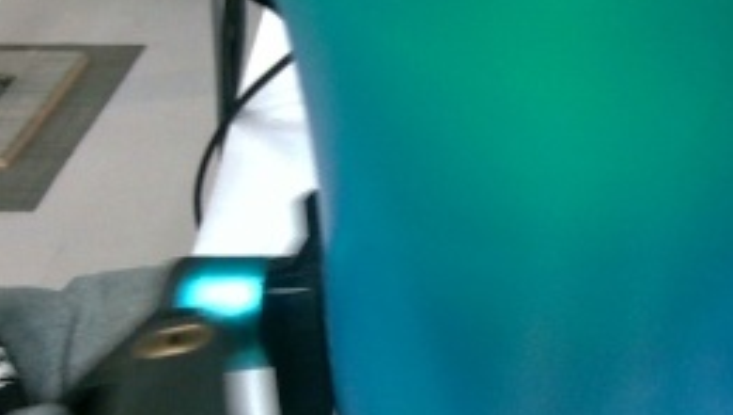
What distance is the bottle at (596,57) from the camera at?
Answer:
Around 44 millimeters.
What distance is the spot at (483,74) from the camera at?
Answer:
Around 47 millimeters.
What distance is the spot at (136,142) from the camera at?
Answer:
Around 1422 millimeters.
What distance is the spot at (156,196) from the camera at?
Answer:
Around 1293 millimeters.
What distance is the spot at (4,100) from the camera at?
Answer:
Around 1542 millimeters.
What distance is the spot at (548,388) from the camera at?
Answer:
Around 63 millimeters.
